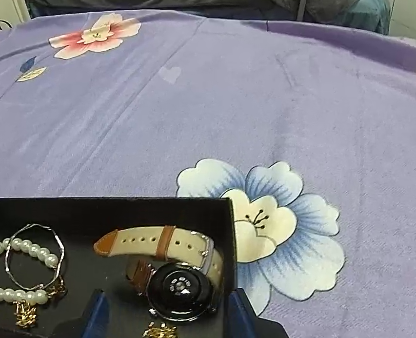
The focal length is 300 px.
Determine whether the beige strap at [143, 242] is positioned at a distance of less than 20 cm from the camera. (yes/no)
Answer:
Yes
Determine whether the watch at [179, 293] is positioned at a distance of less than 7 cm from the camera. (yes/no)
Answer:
No
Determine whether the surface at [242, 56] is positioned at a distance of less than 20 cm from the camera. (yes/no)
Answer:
No
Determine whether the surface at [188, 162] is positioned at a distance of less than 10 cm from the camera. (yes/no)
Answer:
No
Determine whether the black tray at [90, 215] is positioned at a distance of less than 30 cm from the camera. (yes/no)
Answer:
Yes
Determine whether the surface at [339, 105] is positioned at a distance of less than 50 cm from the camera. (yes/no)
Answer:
Yes
